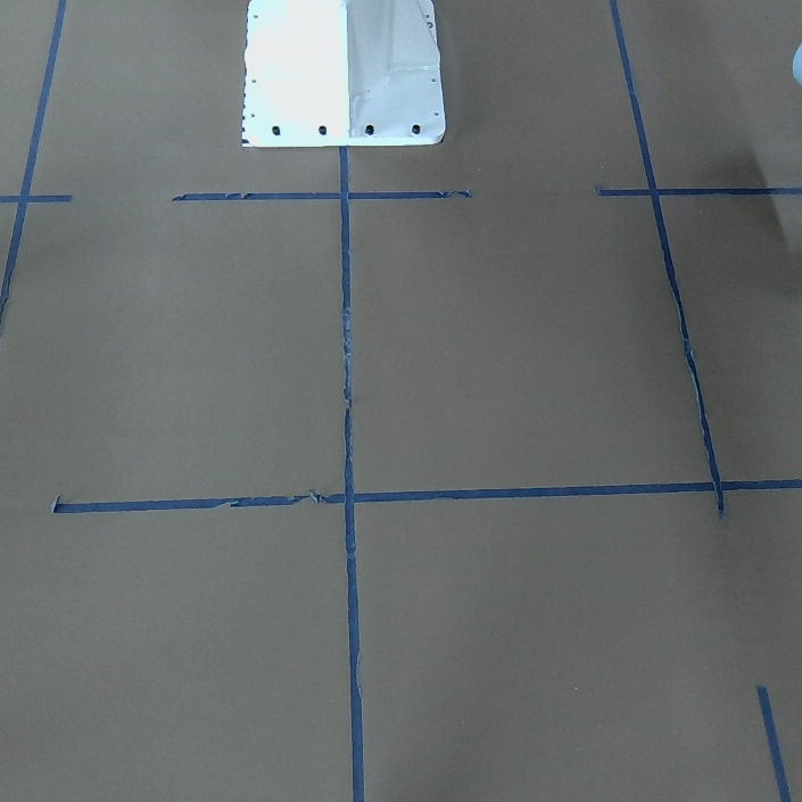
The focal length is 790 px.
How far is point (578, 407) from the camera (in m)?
0.89
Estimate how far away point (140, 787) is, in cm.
71.7
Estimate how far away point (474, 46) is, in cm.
111.5
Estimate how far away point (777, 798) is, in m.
0.73
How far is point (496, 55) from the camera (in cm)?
111.4
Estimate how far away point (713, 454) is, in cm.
88.0
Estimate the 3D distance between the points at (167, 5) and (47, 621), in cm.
85.3
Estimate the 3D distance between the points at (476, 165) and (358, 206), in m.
0.17
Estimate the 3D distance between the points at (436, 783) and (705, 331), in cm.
58.6
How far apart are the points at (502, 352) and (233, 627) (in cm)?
42.1
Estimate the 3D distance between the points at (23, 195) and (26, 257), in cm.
9.2
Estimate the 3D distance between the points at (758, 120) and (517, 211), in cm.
37.5
